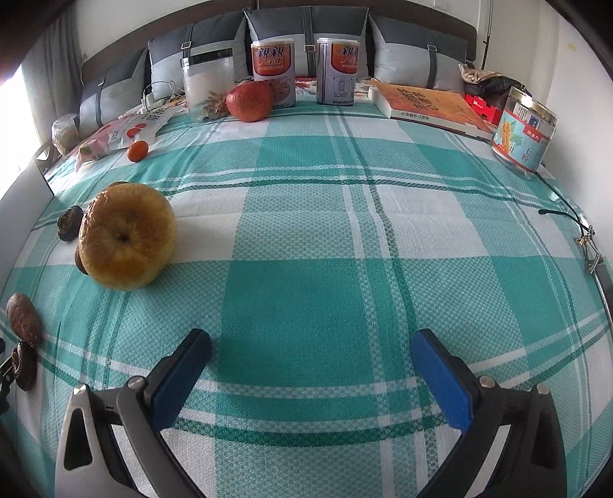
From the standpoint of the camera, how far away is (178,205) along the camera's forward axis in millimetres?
168

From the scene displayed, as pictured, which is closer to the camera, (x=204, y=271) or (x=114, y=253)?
(x=114, y=253)

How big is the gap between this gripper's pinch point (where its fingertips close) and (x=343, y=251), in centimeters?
4.9

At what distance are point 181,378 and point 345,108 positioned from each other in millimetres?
383

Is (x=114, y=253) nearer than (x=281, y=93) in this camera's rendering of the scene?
Yes

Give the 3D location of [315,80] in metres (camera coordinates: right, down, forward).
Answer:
(0.022, -0.771, 0.774)

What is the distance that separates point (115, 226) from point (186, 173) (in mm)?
128

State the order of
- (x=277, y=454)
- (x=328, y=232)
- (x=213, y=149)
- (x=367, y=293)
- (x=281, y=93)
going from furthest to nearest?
(x=281, y=93) → (x=213, y=149) → (x=328, y=232) → (x=367, y=293) → (x=277, y=454)

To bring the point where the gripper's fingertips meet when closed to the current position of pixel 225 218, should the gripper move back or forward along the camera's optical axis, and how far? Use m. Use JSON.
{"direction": "forward", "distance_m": 0.028}

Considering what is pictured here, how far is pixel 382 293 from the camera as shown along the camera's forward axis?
0.403ft

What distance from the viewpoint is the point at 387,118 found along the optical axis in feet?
0.938

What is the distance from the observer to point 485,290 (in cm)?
12.1

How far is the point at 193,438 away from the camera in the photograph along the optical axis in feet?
0.251

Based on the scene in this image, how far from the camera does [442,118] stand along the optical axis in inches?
10.62

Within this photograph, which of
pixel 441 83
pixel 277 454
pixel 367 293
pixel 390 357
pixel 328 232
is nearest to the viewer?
pixel 277 454

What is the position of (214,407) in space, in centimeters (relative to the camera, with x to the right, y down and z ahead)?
(-4.4, 6.6, 8.7)

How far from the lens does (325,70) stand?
0.878ft

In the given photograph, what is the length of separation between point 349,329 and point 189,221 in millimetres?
133

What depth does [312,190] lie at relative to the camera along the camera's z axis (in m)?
0.174

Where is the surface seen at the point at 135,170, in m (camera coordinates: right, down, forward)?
(-0.218, -0.116, 0.217)

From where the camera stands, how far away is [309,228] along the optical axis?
5.93 inches

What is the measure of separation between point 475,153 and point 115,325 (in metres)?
0.422

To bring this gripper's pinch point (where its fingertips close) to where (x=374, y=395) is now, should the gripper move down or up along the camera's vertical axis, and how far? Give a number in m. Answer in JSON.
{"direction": "down", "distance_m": 0.023}

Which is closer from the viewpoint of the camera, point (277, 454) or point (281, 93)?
point (277, 454)

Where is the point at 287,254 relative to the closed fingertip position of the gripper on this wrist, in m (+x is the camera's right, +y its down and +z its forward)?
(-0.014, -0.042, 0.009)

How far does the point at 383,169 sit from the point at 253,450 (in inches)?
8.77

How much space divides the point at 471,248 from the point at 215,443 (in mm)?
194
